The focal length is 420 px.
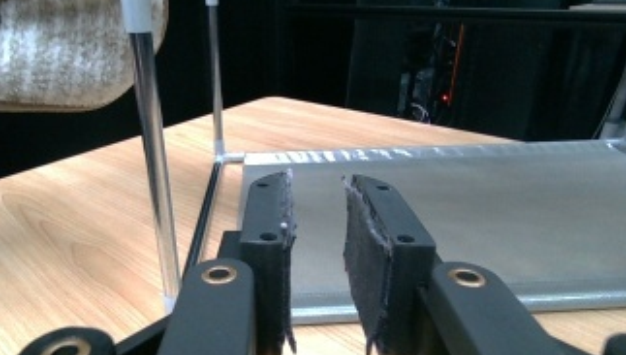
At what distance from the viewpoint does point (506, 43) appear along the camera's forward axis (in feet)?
5.36

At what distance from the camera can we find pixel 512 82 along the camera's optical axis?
161.0cm

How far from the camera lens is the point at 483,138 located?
1.810ft

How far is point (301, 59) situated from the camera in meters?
1.62

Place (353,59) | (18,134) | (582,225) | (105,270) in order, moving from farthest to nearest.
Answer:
(353,59) > (18,134) > (582,225) > (105,270)

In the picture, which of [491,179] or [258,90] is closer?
[491,179]

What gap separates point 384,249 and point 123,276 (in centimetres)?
26.2

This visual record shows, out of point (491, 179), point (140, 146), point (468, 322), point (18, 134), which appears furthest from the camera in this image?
point (18, 134)

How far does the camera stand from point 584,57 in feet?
5.39

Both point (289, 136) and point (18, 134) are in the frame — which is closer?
point (289, 136)

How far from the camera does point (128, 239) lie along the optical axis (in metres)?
0.33

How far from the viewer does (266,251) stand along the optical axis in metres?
0.08

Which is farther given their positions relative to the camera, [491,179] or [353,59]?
[353,59]

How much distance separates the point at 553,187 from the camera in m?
0.42

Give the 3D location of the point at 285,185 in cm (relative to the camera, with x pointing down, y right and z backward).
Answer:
(0.2, -0.7, -10.8)

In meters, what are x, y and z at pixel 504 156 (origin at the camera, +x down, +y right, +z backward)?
(-0.024, 0.216, -0.495)

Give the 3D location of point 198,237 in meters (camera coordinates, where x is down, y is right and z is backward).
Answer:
(0.047, -0.090, -0.325)

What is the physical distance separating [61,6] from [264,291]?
0.913ft

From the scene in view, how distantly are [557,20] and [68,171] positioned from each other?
113.1 centimetres

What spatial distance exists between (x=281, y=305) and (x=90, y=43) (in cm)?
27.3

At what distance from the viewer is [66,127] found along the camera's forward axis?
1064 mm

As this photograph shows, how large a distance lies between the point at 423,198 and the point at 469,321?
34.5 centimetres

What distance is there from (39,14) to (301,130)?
0.35m
